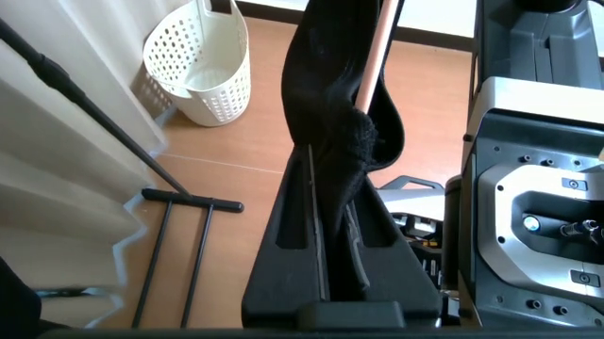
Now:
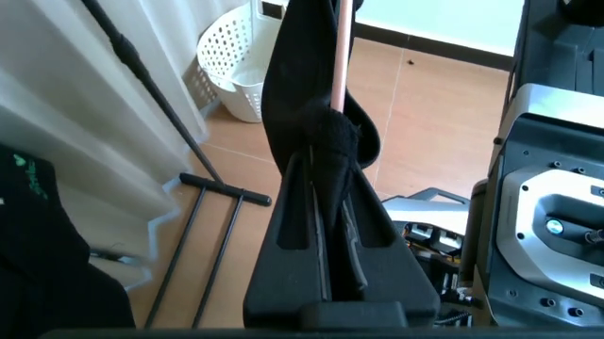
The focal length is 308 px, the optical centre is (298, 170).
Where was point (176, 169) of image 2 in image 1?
[136, 186]
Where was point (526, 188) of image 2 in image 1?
[501, 188]
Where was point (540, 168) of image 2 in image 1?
[512, 164]
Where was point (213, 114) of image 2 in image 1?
[171, 121]
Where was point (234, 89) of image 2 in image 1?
[189, 95]
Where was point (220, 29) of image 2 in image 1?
[166, 31]
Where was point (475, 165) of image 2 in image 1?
[437, 146]
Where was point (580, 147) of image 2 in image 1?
[547, 138]
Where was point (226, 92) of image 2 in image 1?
[180, 99]
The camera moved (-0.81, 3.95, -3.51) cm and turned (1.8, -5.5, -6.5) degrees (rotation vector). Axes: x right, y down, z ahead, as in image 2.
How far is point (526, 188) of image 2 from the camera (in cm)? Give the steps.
Match in image 1: (501, 188)
Lens distortion: small
Corrected for the turn = (501, 188) rotated by (-1.8, 5.5, 6.5) degrees = (543, 226)
Parallax in y = 226 - 188 = 38 px
Pixels from centre = 226 - 170 = 56 px
Depth = (focal length * move down - pixels from centre * move ahead) / parallax = (308 * 3.95 - 56 * (-3.51)) / 38 = (1216.6 - (-196.56)) / 38 = 1413.16 / 38 = 37.2 cm
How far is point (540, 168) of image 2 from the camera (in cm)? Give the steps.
Match in image 1: (512, 164)
Lens distortion: small
Corrected for the turn = (512, 164) rotated by (-1.8, 5.5, 6.5) degrees = (558, 201)
Parallax in y = 201 - 168 = 33 px
Pixels from centre = 201 - 170 = 31 px
Depth = (focal length * move down - pixels from centre * move ahead) / parallax = (308 * 3.95 - 31 * (-3.51)) / 33 = (1216.6 - (-108.81)) / 33 = 1325.41 / 33 = 40.2 cm
